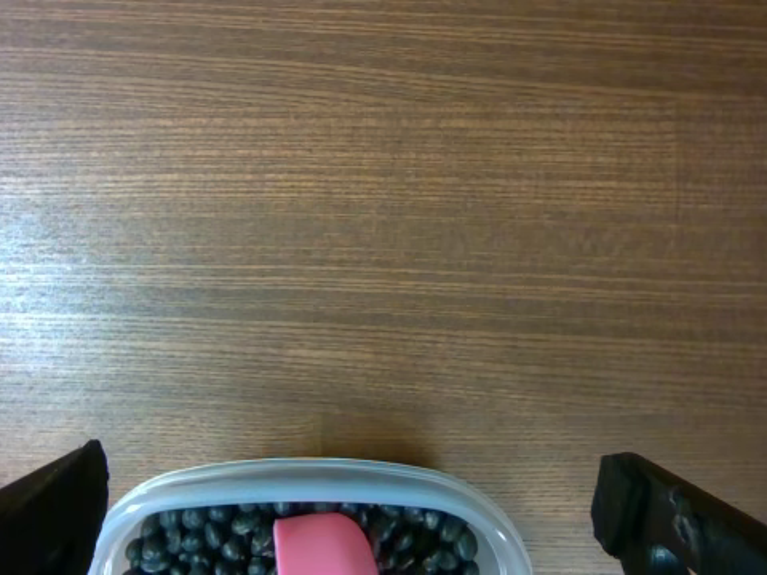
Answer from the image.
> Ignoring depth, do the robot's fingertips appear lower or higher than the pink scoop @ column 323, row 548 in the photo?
The robot's fingertips are higher in the photo.
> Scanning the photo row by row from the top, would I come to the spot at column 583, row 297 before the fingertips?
Yes.
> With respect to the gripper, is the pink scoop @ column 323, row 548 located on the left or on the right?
Left for the pink scoop @ column 323, row 548.
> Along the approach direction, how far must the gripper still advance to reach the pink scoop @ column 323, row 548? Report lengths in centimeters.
5.7 centimeters from the fingertips.
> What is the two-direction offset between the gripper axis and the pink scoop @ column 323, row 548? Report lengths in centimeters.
You'd move 1.3 centimeters to the left and 9.1 centimeters down.
